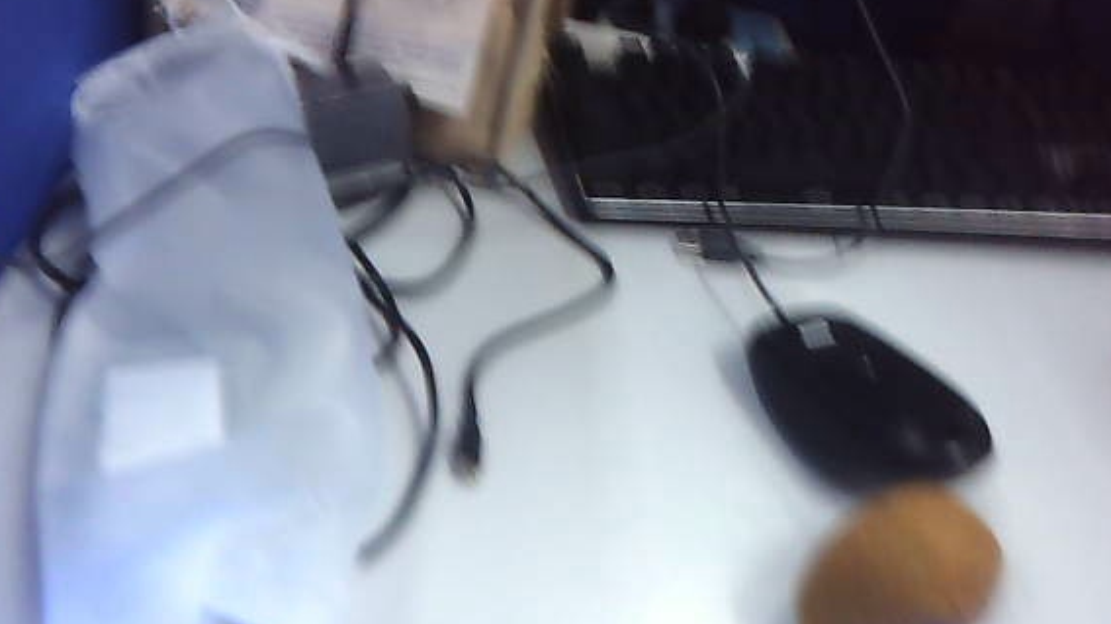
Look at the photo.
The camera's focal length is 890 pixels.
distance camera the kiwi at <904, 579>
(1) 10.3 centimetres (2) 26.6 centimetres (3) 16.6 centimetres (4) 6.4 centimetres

2

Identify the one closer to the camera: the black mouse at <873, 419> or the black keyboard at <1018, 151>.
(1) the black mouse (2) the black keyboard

1

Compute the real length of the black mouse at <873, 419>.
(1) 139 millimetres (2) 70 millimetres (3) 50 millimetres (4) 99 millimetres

4

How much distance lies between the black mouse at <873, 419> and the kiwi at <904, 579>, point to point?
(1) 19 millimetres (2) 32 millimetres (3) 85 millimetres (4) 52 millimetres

3

